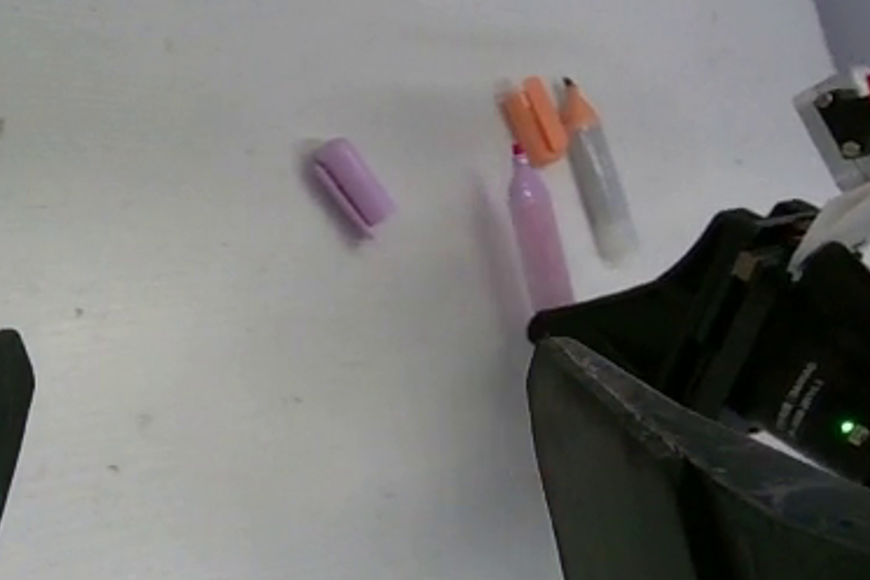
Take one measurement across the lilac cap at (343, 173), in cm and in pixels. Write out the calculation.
True span ≈ 4.1 cm
Endpoints: (323, 145), (379, 222)
Span in the image = √((379 - 323)² + (222 - 145)²) = 95 px
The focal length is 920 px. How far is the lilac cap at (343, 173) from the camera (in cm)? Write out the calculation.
Depth = focal length × true span / span in the image = 920 × 4.1 / 95 = 39.7 cm
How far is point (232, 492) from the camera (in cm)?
34.2
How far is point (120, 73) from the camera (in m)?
0.358
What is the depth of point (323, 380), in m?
0.377
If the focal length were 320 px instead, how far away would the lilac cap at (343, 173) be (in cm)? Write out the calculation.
Depth = focal length × true span / span in the image = 320 × 4.1 / 95 = 13.8 cm
